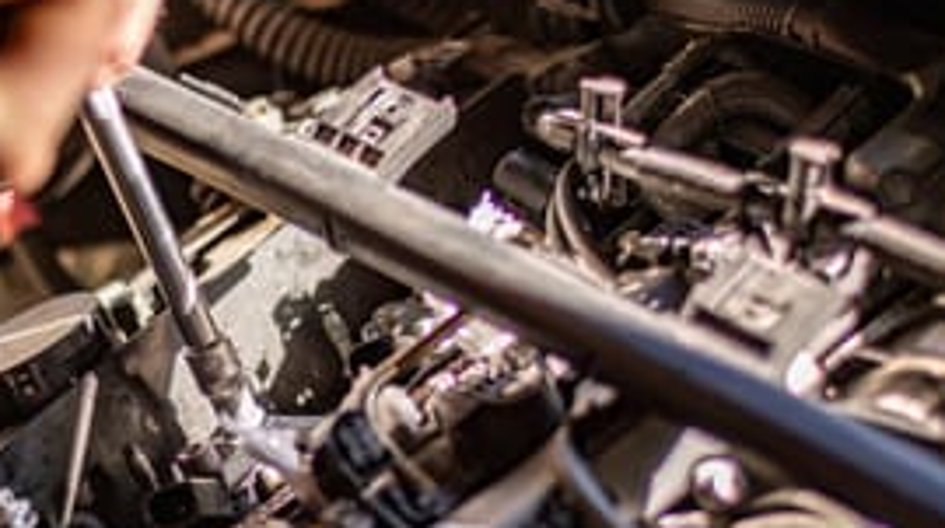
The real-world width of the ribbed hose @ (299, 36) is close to 0.1 ft.
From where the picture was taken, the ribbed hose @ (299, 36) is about 4.8 ft away.
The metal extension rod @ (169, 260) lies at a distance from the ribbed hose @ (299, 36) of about 1.1 ft.
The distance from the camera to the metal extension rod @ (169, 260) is 3.7 ft.
